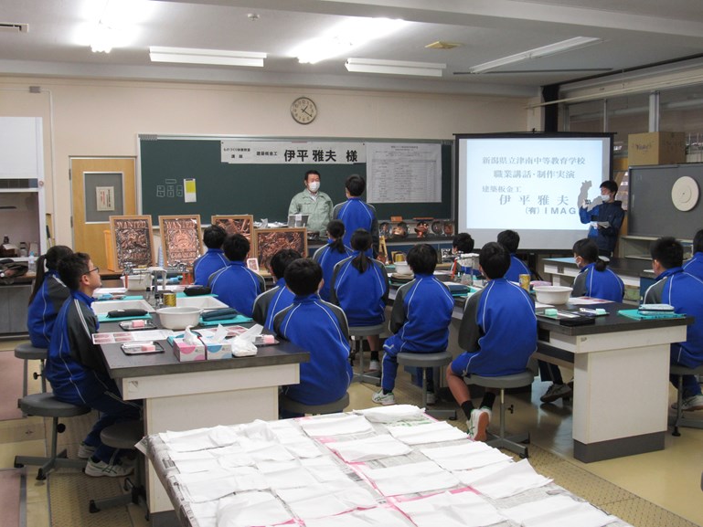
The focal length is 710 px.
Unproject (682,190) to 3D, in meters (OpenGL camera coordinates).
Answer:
(3.46, 0.77, -7.46)

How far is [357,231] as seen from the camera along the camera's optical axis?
528 cm

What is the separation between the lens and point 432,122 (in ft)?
31.9

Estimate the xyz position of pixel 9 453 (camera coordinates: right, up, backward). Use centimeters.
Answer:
(-197, -109, -410)

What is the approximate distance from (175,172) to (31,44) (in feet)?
6.97

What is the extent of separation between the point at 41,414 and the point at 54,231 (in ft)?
16.7

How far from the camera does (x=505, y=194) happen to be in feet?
27.0

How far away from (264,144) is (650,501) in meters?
6.48

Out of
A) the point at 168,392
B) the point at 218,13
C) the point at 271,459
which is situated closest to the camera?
the point at 271,459

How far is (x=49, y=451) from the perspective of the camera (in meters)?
4.10

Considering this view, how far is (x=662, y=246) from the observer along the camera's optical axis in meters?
4.51

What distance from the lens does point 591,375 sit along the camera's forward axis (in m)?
3.84

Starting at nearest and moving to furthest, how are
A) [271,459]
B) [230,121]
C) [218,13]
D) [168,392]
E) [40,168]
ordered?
[271,459] → [168,392] → [218,13] → [40,168] → [230,121]

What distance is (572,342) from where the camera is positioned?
3798 mm

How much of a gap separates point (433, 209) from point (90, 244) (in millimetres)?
4459

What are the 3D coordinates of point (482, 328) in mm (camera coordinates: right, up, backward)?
(723, -359, -3946)

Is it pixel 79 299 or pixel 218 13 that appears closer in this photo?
pixel 79 299

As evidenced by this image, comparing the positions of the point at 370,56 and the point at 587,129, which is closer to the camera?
the point at 370,56

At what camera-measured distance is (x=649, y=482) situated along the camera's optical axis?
366 centimetres

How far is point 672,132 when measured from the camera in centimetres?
791

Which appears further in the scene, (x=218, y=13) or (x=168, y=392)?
(x=218, y=13)

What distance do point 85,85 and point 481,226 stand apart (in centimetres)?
481

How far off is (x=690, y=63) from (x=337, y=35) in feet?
13.1
